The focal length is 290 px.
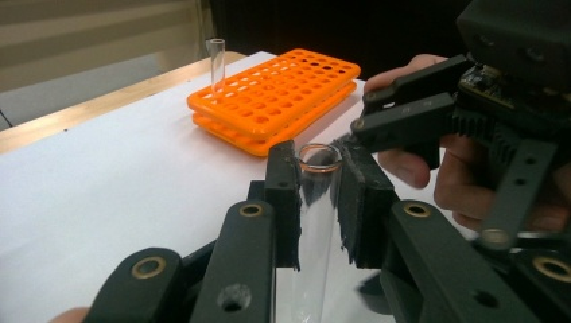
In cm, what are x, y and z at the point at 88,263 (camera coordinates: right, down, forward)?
(-15.5, 8.1, 22.9)

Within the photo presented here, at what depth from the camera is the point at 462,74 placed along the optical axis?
0.486ft

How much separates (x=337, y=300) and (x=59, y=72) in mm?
1570

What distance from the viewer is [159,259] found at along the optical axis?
2.41 inches

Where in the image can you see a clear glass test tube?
(317,222)

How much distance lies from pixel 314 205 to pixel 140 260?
0.056 meters

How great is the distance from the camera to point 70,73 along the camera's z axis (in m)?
1.317

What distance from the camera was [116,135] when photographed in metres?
0.366

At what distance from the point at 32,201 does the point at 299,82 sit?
0.324 meters

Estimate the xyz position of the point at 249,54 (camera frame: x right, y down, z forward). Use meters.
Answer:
(-0.165, -0.513, 1.408)

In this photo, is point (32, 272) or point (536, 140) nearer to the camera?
point (536, 140)

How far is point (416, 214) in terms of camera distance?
0.072 m

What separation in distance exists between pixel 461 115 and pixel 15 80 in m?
1.604

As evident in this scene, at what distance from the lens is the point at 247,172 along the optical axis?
0.320m

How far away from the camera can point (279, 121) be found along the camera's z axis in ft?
1.047

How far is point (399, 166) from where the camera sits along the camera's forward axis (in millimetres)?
154

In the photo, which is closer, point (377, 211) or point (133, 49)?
point (377, 211)

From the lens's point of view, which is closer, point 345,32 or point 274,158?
point 274,158
